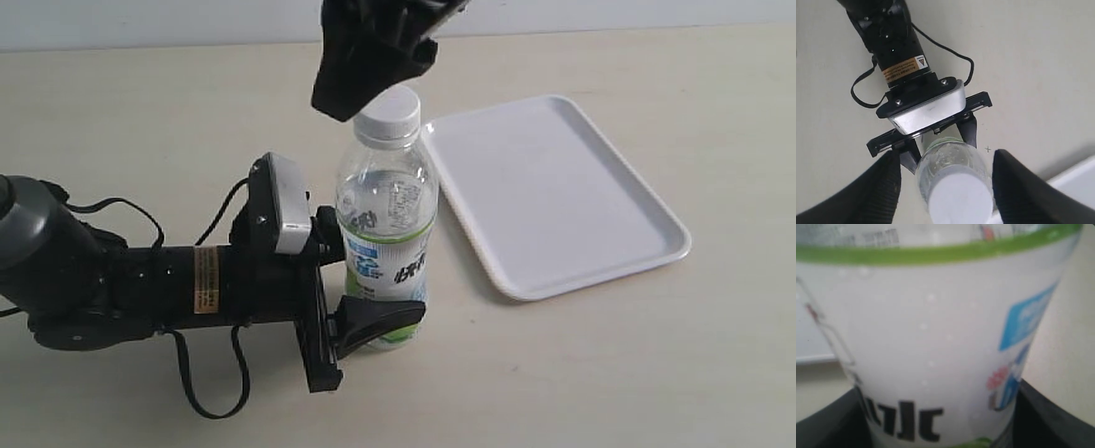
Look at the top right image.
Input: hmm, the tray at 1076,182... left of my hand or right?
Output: right
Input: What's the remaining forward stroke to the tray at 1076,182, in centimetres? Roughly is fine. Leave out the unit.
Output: 20
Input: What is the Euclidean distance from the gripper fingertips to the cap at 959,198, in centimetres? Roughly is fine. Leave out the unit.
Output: 3
